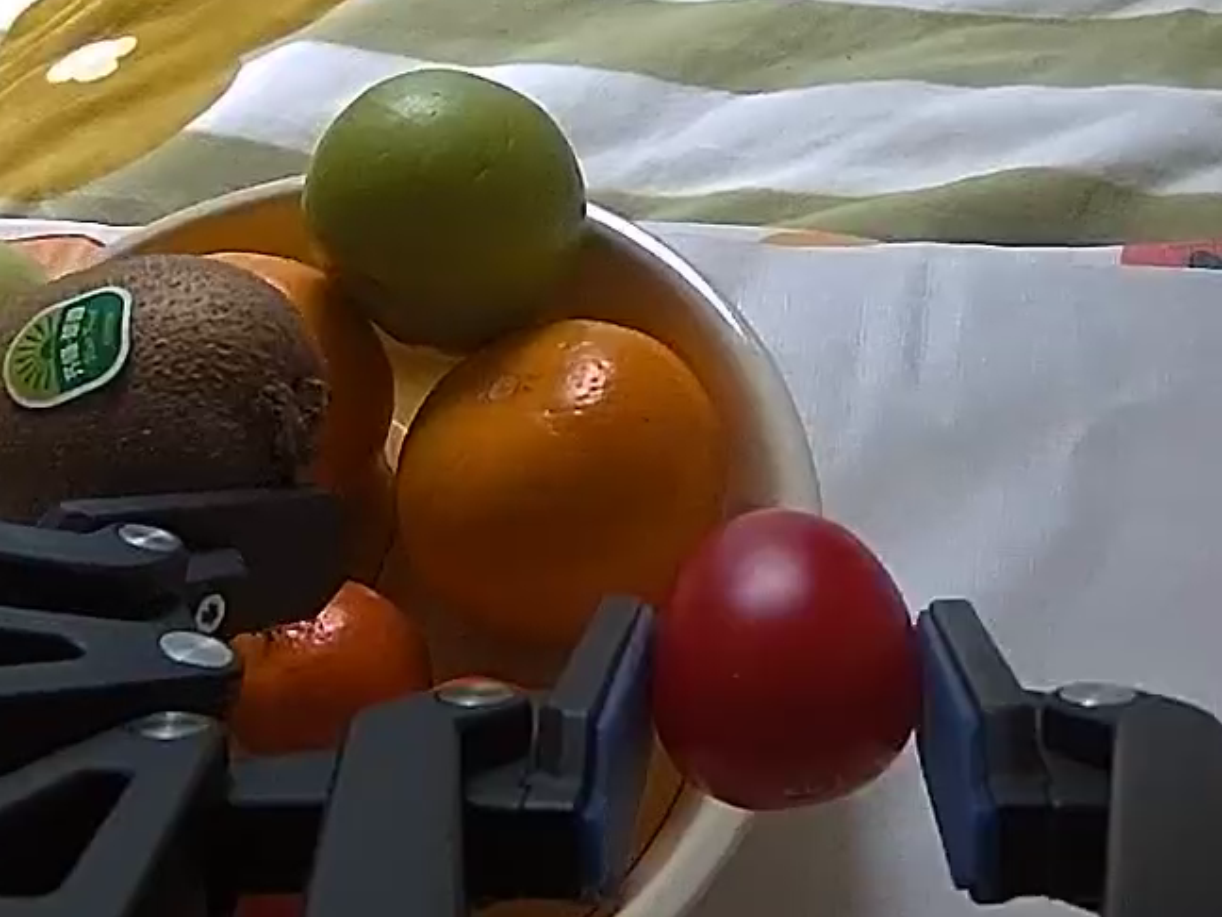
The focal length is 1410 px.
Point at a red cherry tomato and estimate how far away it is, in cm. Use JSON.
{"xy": [791, 676], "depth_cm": 12.8}
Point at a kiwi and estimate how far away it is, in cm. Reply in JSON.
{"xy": [142, 370], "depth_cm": 16.8}
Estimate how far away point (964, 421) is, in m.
0.281
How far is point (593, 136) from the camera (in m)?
0.627
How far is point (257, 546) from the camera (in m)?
0.161
